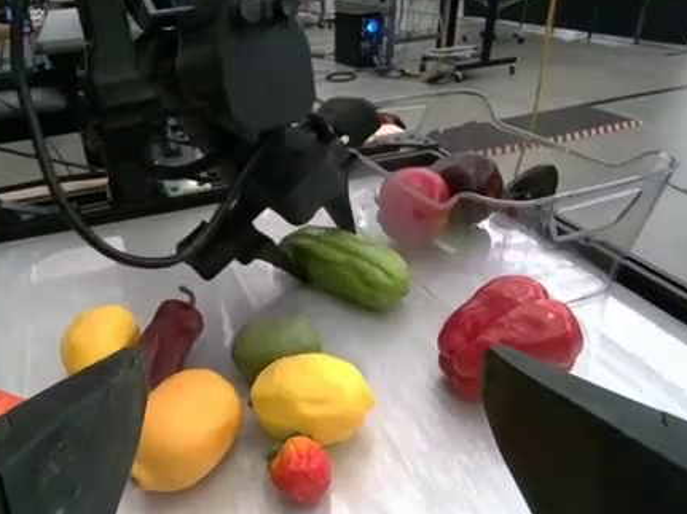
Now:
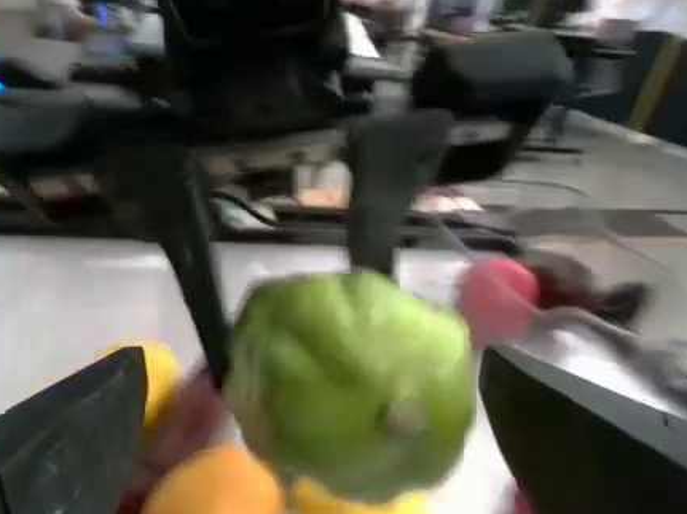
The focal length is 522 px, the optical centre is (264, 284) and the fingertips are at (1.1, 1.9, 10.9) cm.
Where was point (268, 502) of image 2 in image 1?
[232, 404]
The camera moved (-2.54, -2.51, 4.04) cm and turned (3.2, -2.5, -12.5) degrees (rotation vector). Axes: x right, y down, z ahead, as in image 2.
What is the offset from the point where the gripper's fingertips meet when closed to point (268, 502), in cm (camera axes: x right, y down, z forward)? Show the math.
Same point in image 1: (232, 404)
Lens distortion: small
Without the rotation = (232, 404) rotated by (-3.2, 2.5, 12.5) degrees = (226, 427)
Shift in y = 427 − 502 = -75 px
Pixels from centre = 427 − 284 = 143 px
Depth = (focal length × move down − pixels from centre × move ahead) ÷ shift = (522 × (-2.51) − 143 × 4.04) ÷ (-75) = (-1310.22 − 577.72) ÷ (-75) = -1887.94 ÷ (-75) = 25.2 cm
Right of the camera = (x − centre x) × depth ÷ focal length = (268 − 264) × 25.2 ÷ 522 = 0.2 cm
Down from the camera = (y − centre y) × depth ÷ focal length = (502 − 284) × 25.2 ÷ 522 = 10.5 cm
From the fingertips = (right, down, depth) − fingertips = (0.2, 10.5, 25.2) − (1.1, 1.9, 10.9) = (-0.9, 8.6, 14.3) cm
Would the fingertips close on that exact spot? no
